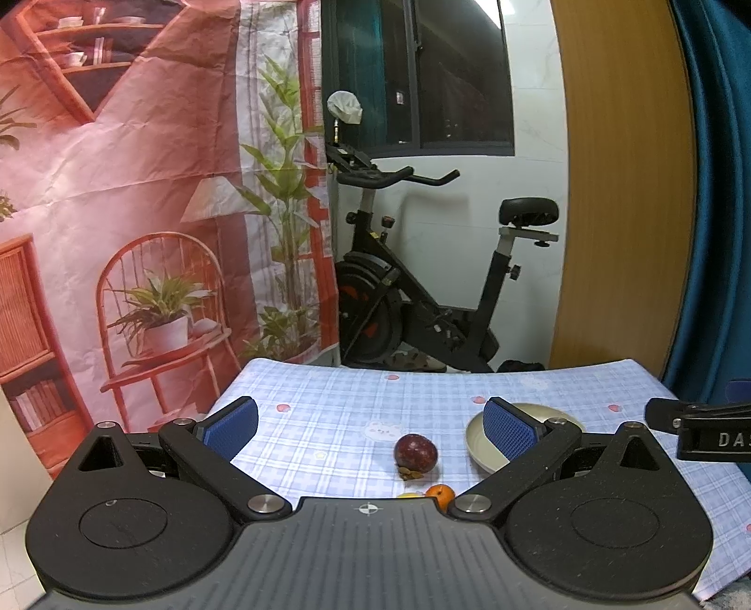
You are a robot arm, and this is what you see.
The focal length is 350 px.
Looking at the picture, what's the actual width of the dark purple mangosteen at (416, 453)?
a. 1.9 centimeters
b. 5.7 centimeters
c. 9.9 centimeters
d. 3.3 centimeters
b
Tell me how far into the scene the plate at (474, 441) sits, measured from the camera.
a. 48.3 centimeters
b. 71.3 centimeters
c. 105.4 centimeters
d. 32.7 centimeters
a
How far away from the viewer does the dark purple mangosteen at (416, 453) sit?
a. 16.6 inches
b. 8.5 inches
a
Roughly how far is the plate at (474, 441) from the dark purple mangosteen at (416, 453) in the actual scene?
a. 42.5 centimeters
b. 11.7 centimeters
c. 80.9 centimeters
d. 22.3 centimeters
b
